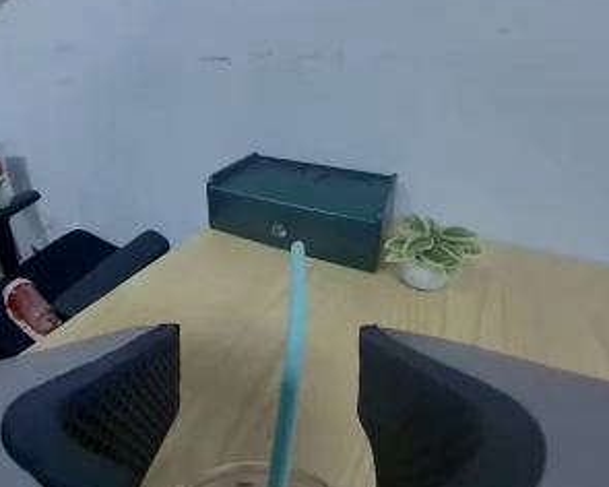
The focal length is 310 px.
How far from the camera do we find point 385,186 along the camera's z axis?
1.413 feet

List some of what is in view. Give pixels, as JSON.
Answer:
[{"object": "straw", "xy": [292, 368]}]

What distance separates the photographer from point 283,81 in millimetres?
446

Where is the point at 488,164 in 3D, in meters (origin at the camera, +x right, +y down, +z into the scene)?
(0.256, -0.100, 0.391)

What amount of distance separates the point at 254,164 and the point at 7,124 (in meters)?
1.413

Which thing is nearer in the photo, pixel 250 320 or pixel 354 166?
pixel 250 320

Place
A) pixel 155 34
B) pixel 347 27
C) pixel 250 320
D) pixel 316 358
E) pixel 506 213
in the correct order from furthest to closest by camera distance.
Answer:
pixel 155 34
pixel 506 213
pixel 347 27
pixel 250 320
pixel 316 358

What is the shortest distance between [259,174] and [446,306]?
1.021ft

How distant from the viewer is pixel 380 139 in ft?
1.428

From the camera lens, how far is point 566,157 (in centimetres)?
34.3

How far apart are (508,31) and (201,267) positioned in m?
0.488

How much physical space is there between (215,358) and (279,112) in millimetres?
377

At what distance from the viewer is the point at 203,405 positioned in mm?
238

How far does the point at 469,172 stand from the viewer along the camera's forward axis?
408mm

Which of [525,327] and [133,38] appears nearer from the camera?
[525,327]

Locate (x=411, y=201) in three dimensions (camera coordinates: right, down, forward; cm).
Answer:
(16.4, -6.0, 46.4)

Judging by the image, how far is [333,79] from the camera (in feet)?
1.365

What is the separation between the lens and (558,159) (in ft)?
1.145
